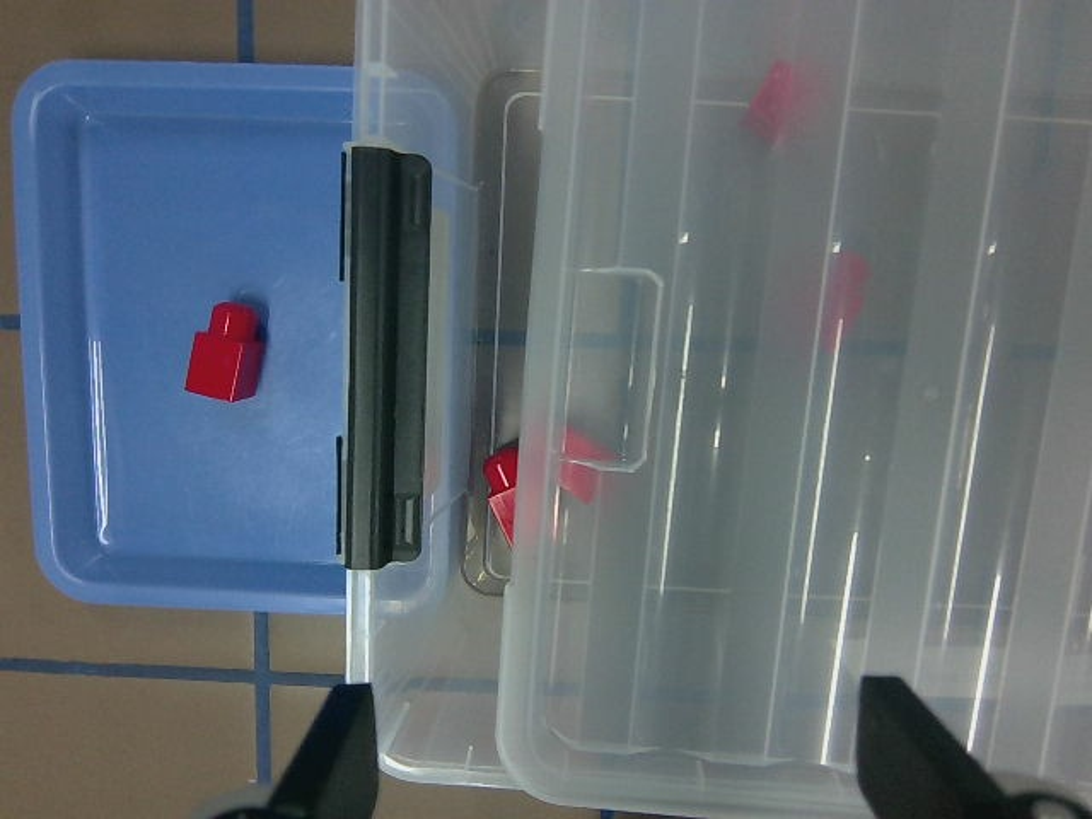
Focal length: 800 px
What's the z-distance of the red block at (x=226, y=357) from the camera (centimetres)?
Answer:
49.2 cm
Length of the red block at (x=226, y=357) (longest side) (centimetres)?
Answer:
6.1 cm
